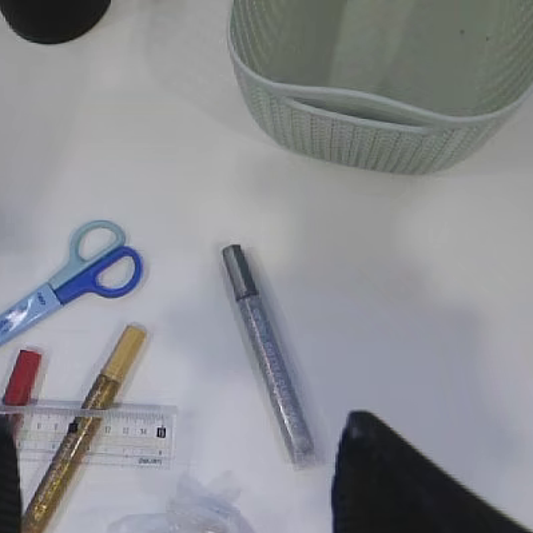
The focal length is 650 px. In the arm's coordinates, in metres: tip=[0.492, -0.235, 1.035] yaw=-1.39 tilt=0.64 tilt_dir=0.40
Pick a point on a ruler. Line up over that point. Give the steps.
Ruler: at (36, 428)
Going straight down, the gripper lands at: (236, 427)
Gap right in the picture ≈ -0.113 m
Gap up in the picture ≈ 0.000 m
Picture right, in the arm's axes = (cos(yaw), sin(yaw)) = (cos(-1.39), sin(-1.39)) = (0.180, -0.984)
Picture up, in the arm's axes = (-sin(yaw), cos(yaw)) = (0.984, 0.180)
Move = gap right · picture right + gap up · picture up = -0.113 · (0.180, -0.984) + 0.000 · (0.984, 0.180) = (-0.020, 0.111) m
Goal = tip + move = (0.492, -0.235) + (-0.020, 0.111) = (0.472, -0.124) m
Length of the move = √((-0.020)² + 0.111²) = 0.113 m
Lined up to begin with (within 0.02 m)? 0.113 ≥ 0.02, so no
